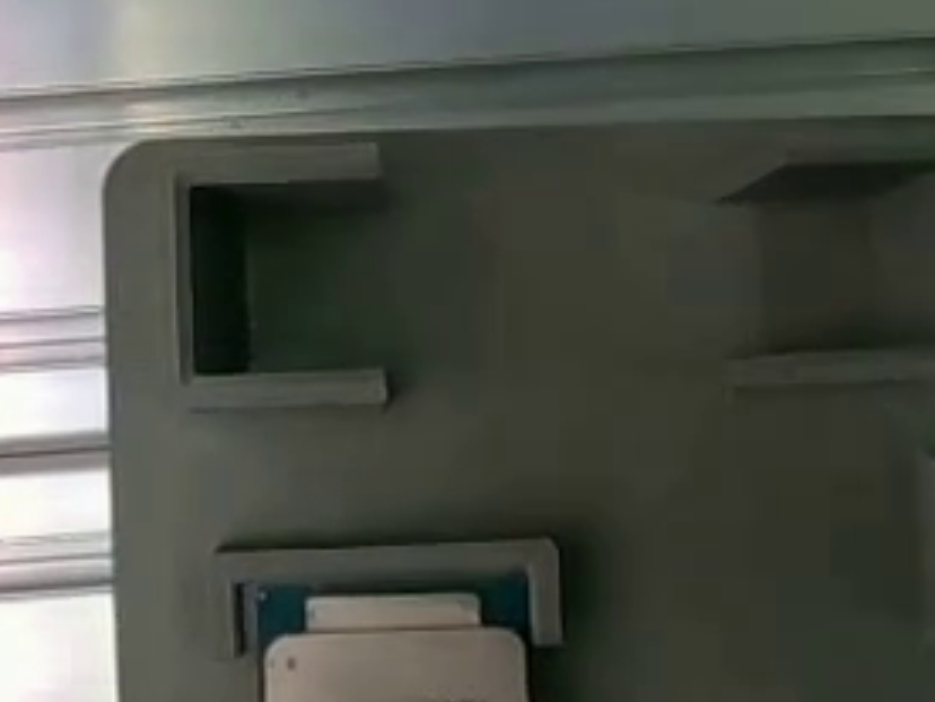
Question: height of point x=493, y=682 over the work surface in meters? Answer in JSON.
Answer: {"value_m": 0.021}

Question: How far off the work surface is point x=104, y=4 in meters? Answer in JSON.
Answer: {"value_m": 0.000}

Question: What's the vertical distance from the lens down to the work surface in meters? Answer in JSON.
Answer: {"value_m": 0.241}

